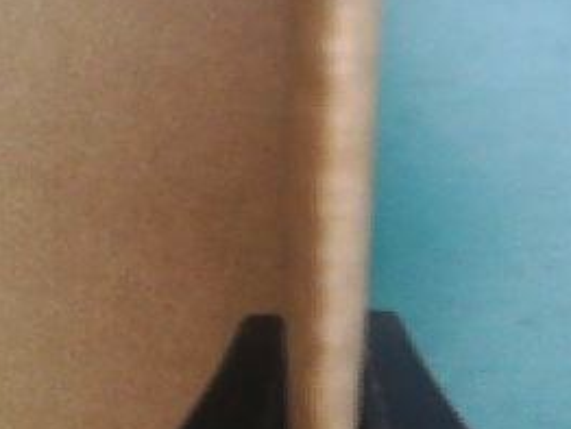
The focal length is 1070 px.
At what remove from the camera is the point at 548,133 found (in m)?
0.231

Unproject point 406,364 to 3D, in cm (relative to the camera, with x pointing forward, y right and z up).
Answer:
(10.7, 1.2, -1.5)

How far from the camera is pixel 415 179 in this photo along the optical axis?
233 mm

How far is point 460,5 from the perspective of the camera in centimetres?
22.7

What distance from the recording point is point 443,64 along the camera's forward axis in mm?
229

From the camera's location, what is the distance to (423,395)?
101 millimetres

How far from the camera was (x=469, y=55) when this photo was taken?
0.751 feet

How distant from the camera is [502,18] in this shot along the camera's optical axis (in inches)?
8.96

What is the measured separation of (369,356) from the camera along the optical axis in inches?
4.24

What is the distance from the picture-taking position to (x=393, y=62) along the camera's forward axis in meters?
0.230

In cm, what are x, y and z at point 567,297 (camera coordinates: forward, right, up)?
(23.6, 6.1, -1.8)

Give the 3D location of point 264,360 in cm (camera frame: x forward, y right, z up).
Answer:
(10.7, -0.2, -1.4)
